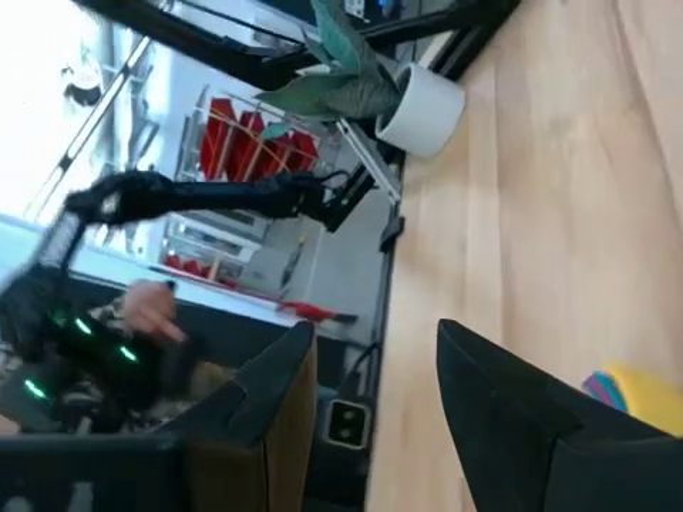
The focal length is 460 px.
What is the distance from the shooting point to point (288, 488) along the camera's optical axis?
0.069 meters

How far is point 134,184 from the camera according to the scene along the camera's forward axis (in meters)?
0.722

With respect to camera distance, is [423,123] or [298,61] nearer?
[423,123]

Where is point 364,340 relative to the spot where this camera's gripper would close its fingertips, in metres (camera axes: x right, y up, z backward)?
(0.019, -0.083, -0.451)

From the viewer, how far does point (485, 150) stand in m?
0.468

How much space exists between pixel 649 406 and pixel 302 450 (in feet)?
0.570

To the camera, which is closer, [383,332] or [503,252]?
[503,252]

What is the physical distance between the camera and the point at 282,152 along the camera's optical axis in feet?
16.366

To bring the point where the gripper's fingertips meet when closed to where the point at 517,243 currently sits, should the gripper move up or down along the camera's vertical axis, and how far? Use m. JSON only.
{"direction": "up", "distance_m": 0.029}

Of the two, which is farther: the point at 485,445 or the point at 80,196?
the point at 80,196

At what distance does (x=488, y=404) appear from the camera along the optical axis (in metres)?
0.078

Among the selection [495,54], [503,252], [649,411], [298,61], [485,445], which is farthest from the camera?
[298,61]

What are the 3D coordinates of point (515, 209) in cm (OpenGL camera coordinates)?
(14.5, 3.8, -38.5)

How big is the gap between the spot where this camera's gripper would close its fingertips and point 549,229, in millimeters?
272

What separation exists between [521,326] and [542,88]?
8.70 inches

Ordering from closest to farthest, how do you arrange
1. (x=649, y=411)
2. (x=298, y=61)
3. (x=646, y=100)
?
(x=649, y=411) < (x=646, y=100) < (x=298, y=61)

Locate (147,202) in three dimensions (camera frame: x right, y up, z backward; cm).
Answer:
(-31.2, 8.6, -73.6)

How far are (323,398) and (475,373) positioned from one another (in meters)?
0.417

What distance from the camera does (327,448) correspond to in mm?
455

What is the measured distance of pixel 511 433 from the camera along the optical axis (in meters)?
0.071

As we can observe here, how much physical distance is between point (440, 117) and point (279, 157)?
460.6cm

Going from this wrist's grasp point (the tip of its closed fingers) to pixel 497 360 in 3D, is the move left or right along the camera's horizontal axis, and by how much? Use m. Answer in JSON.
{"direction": "right", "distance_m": 0.019}

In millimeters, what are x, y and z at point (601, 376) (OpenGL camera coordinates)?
(124, -57, -220)

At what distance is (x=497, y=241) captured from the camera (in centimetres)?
39.3

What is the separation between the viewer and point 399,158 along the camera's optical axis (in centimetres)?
68.6

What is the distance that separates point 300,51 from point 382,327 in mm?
376

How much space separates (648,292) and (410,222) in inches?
13.75
